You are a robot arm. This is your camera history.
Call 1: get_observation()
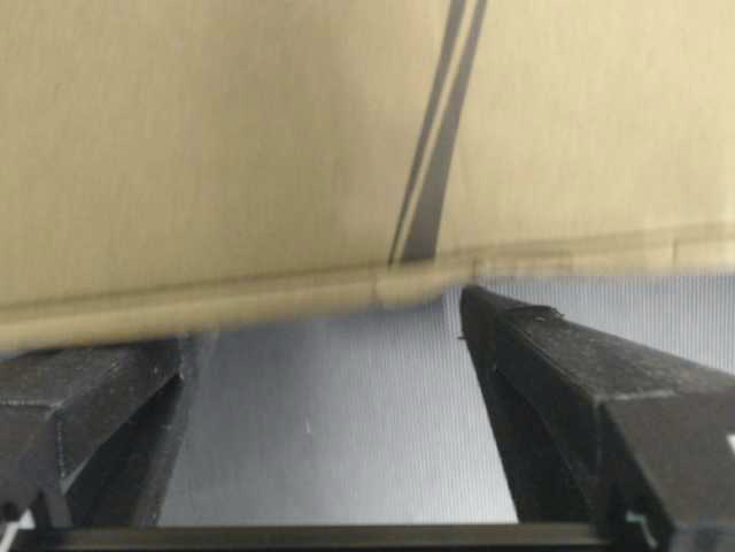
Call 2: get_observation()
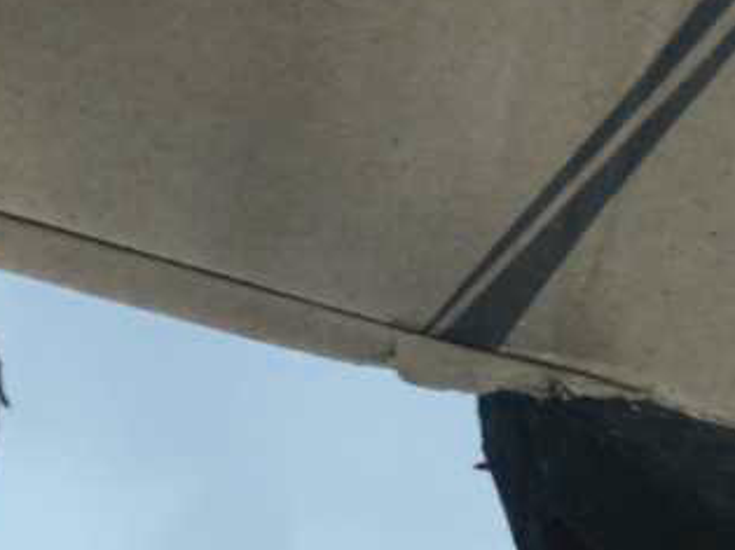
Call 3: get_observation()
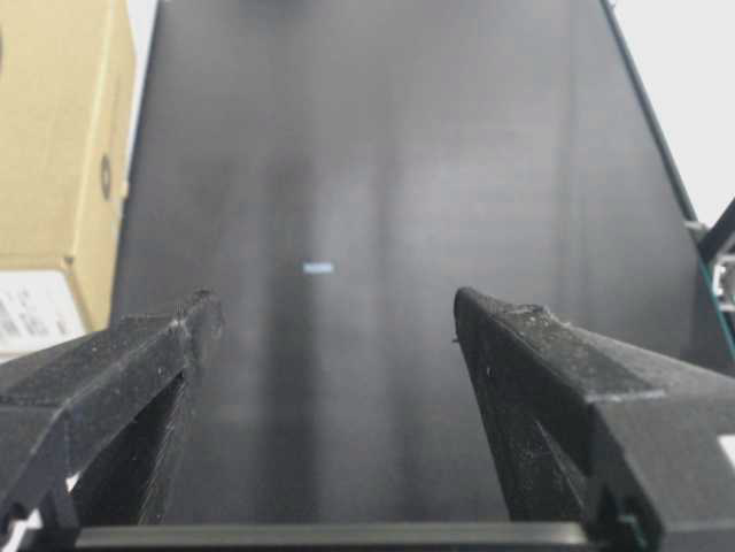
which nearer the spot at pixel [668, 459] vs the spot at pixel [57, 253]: spot at pixel [668, 459]
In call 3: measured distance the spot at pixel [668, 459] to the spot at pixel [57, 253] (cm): 29
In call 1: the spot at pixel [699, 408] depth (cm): 9
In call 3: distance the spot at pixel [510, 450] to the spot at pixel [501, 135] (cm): 51
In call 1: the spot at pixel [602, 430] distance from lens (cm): 9
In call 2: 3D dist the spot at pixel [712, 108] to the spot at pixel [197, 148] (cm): 7
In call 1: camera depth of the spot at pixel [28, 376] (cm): 10
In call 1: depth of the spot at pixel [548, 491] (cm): 12
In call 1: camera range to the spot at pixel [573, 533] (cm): 8
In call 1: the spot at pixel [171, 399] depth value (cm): 14
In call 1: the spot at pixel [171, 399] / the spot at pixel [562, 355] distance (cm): 8
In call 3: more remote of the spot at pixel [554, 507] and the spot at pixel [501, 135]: spot at pixel [501, 135]
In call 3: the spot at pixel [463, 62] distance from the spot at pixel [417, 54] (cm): 4
